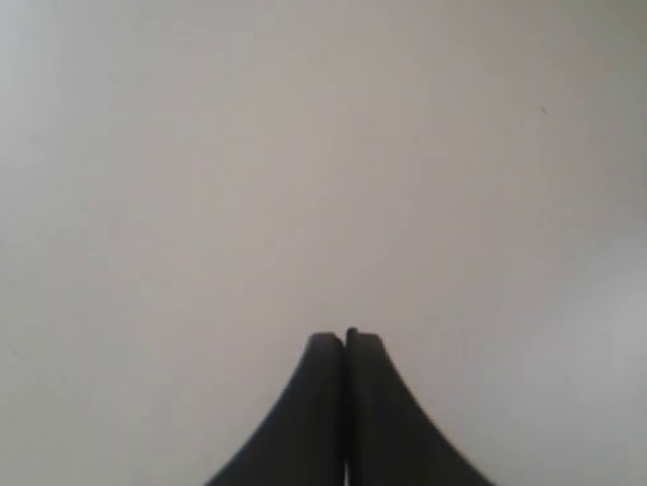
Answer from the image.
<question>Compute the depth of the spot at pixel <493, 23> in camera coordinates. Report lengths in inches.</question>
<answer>16.5 inches.</answer>
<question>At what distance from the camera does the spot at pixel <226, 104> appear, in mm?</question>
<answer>298 millimetres.</answer>
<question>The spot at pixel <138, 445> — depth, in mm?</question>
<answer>214 millimetres.</answer>
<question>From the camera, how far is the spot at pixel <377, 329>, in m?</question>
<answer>0.266 metres.</answer>
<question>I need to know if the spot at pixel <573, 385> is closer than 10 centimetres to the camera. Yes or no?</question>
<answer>No.</answer>
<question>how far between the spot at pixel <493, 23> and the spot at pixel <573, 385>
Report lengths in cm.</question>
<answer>24.7 centimetres.</answer>
